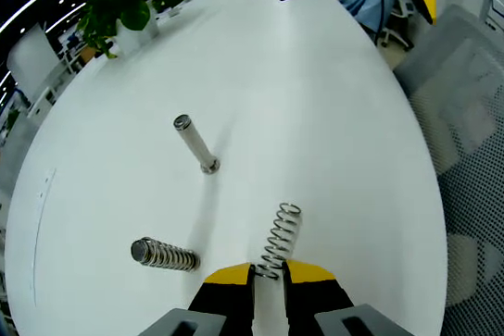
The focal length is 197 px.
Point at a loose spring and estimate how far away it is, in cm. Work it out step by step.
Position in the image: (279, 242)
Edge pixels: (268, 236), (294, 247)
Apparent size = √((294 − 268)² + (247 − 236)²) = 28 px
True size ≈ 2.0 cm
Depth = focal length × true size / apparent size = 197 × 2.0 / 28 = 14.1 cm
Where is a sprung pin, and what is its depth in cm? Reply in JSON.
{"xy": [164, 254], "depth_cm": 9.4}
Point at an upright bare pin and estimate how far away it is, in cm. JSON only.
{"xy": [196, 143], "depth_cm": 13.3}
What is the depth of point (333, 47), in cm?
24.8
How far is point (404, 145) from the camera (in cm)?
15.5
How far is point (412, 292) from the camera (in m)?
0.097
